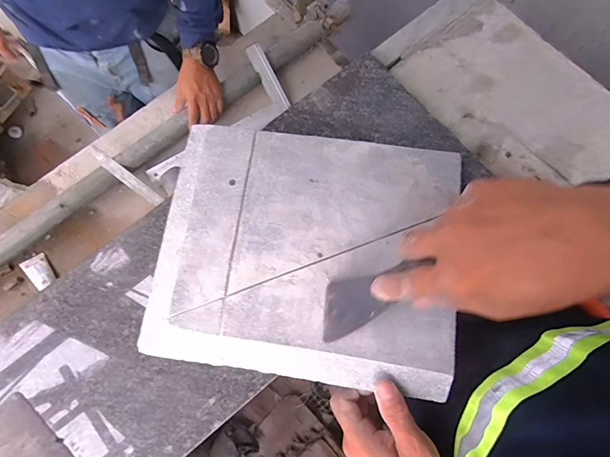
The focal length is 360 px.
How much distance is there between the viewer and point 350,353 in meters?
0.31

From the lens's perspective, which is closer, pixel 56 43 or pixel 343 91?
pixel 343 91

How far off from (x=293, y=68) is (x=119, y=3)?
373 mm

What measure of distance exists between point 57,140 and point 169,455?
189.2 centimetres

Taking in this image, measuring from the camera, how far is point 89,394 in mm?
322

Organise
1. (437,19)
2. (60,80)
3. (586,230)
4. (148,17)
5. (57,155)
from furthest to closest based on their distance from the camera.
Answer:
(57,155) → (60,80) → (148,17) → (437,19) → (586,230)

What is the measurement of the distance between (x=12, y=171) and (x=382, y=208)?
208.4 centimetres

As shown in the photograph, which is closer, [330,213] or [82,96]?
[330,213]

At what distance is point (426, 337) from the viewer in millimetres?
313

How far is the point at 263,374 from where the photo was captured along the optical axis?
32.2cm

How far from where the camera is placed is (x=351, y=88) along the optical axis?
0.39m

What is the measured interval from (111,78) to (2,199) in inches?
39.04

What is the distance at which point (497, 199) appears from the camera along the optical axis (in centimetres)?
22.5

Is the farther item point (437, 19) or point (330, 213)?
point (437, 19)

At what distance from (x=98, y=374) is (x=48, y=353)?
0.05 metres

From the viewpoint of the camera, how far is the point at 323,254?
1.088 feet

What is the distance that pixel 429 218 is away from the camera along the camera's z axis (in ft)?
1.10

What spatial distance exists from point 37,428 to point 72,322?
9.1 centimetres

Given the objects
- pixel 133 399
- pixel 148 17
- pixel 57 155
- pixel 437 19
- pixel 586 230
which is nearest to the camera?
pixel 586 230

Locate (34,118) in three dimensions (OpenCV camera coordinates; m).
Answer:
(-1.333, -0.542, 1.764)

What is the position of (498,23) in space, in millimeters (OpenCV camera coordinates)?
(240, -254, 443)

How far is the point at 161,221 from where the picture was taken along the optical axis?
36.0cm

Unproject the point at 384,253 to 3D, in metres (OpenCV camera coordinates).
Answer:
(0.073, 0.023, 0.328)
